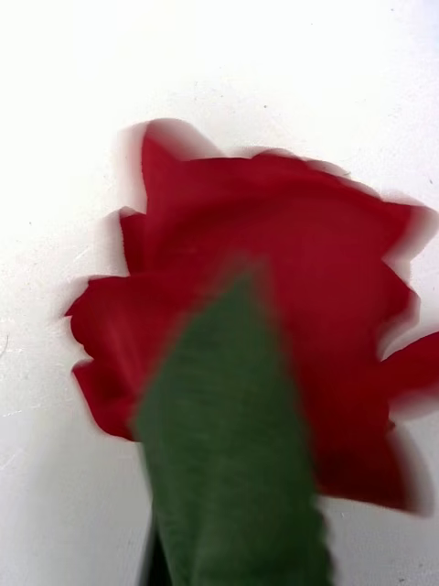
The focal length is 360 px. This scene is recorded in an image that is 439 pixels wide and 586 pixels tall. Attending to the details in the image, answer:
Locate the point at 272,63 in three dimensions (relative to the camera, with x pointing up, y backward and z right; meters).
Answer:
(0.098, -0.152, 0.023)

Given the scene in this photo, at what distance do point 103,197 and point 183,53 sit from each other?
0.247ft

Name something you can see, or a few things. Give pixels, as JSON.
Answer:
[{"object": "green leaf", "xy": [228, 439]}]

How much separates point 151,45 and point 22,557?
19.4 centimetres

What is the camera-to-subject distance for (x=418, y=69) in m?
0.151

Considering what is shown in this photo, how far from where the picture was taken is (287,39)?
0.155 metres

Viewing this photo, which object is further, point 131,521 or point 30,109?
point 30,109

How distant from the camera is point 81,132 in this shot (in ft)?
0.465

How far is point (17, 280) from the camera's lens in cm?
12.5

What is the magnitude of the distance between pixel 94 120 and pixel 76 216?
43 millimetres

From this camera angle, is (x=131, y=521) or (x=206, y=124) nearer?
(x=131, y=521)

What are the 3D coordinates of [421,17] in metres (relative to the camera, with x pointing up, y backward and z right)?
(0.123, -0.159, 0.091)

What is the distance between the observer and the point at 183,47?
154 millimetres

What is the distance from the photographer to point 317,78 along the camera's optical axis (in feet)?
0.491

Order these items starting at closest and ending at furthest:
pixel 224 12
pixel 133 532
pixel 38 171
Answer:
pixel 133 532, pixel 38 171, pixel 224 12

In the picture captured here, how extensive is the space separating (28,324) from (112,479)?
0.058 m

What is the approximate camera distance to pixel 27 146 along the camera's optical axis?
140 millimetres

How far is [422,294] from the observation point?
12.3 centimetres
